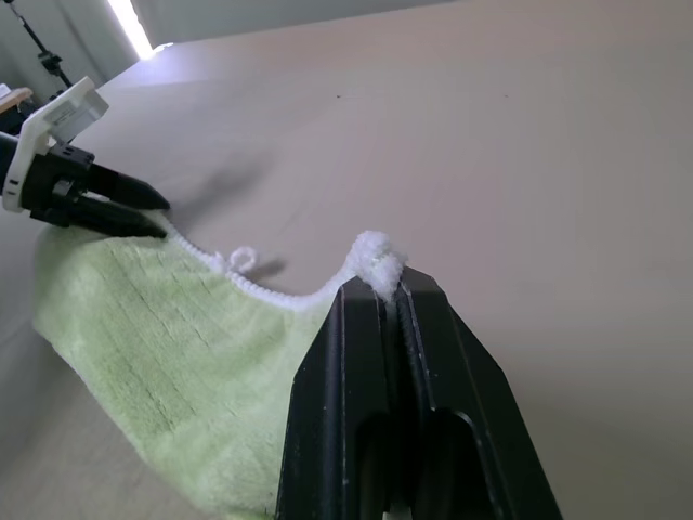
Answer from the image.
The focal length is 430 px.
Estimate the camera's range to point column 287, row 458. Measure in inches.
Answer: 2.2 in.
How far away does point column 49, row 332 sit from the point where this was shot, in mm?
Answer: 289 mm from the camera.
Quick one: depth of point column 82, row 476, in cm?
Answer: Estimated at 23.3 cm.
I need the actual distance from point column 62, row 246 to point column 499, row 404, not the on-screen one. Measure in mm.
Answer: Roughly 354 mm in a straight line.
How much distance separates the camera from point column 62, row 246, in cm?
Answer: 32.3 cm.
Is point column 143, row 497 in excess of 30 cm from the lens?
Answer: no
